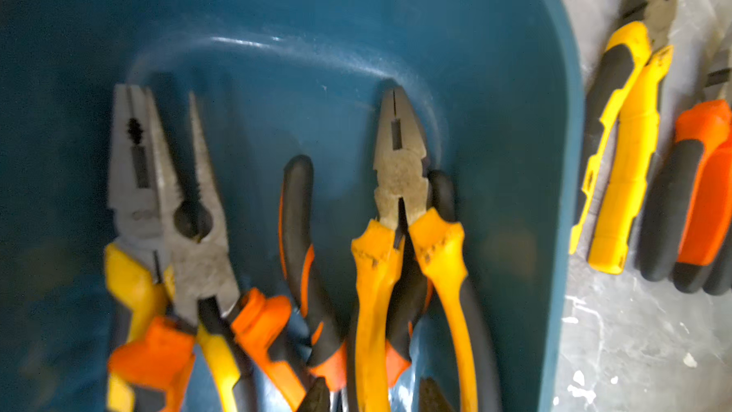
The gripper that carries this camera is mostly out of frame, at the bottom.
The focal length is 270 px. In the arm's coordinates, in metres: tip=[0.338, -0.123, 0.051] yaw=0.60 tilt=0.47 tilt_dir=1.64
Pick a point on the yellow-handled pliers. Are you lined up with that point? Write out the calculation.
Yellow-handled pliers: pixel (400, 169)
Where the gripper would land: (367, 384)
Gap right in the image: about 0.018 m
Gap up in the image: about 0.075 m
Image right, in the arm's axes = (cos(yaw), sin(yaw)) = (cos(0.60), sin(0.60)) = (0.825, 0.565)
Image up, in the arm's axes = (-sin(yaw), cos(yaw)) = (-0.565, 0.825)
Move = gap right * image right + gap up * image up = 0.018 * (0.825, 0.565) + 0.075 * (-0.565, 0.825) = (-0.028, 0.072) m
Goal = tip + move = (0.338, -0.123) + (-0.028, 0.072) = (0.310, -0.051) m
Length of the move = sqrt((-0.028)^2 + 0.072^2) = 0.077 m
Lined up (within 0.02 m)? 0.077 >= 0.02, so no
